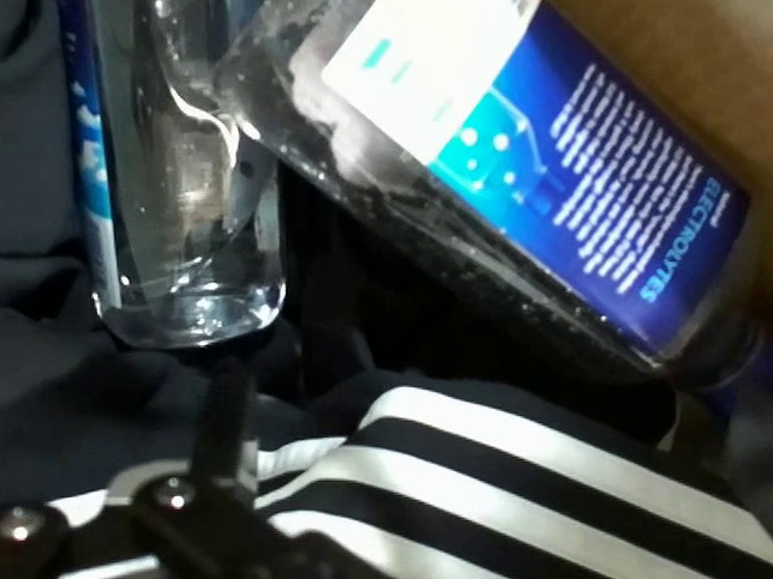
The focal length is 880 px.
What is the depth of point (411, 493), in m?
0.212
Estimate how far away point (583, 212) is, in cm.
19.8
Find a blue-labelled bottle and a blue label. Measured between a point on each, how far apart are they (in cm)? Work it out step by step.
Blue-labelled bottle: at (411, 77), depth: about 18.5 cm
Blue label: at (565, 158), depth: about 19.6 cm
Offset across the image: about 3.8 cm
Depth offset = 19.6 - 18.5 = 1.1 cm
Straight-line distance = sqrt(offset across the image^2 + depth offset^2) = sqrt(3.8^2 + 1.1^2) = 4.0 cm
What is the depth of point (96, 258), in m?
0.276
